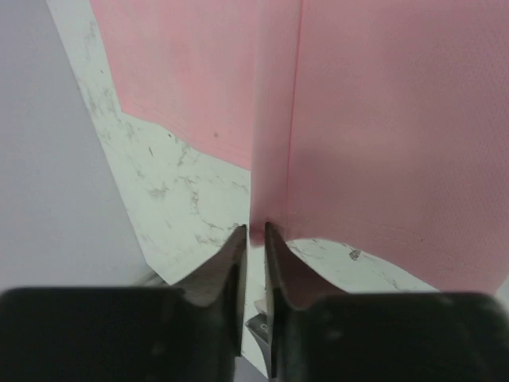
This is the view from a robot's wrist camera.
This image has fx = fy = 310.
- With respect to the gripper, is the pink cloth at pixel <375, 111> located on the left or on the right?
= right
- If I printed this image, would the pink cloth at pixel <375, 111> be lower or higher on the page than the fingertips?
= higher
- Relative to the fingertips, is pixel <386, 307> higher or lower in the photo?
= lower
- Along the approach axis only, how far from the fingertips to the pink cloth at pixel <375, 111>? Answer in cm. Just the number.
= 2.8
